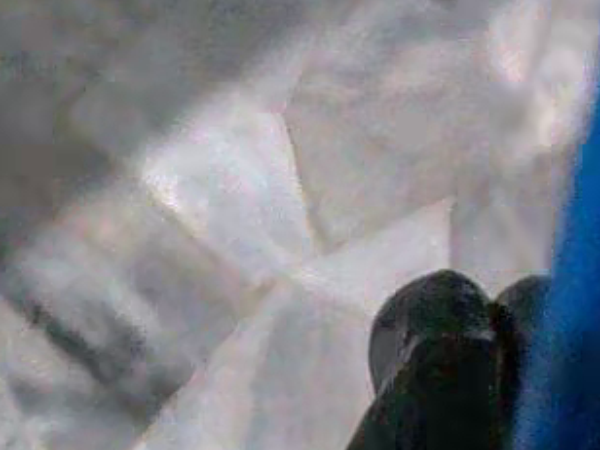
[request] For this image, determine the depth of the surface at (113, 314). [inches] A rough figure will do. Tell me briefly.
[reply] The distance from the camera to the surface at (113, 314) is 29 inches.
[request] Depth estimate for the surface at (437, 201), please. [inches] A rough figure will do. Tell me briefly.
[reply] The surface at (437, 201) is at a depth of 31 inches.
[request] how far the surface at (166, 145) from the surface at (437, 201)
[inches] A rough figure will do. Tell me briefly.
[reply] The distance from the surface at (166, 145) to the surface at (437, 201) is 11 inches.
